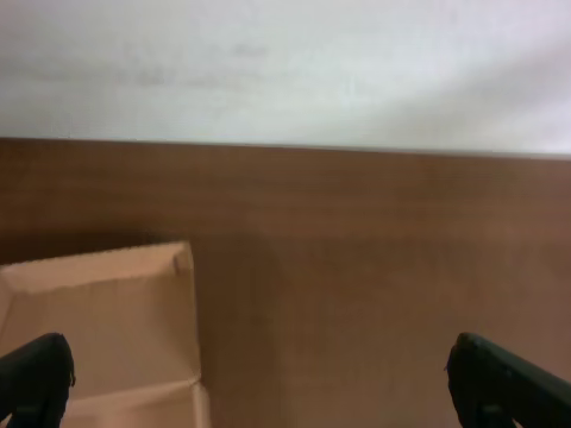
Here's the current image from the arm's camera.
For pixel (364, 397) versus pixel (434, 189), closer to the camera is pixel (364, 397).
Pixel (444, 232) appears at a camera distance of 21 inches.
The distance from the camera to pixel (516, 314) is 20 inches.
The camera sees pixel (220, 45) at a depth of 17 inches.
The camera is separated from pixel (218, 333) by 18 inches.
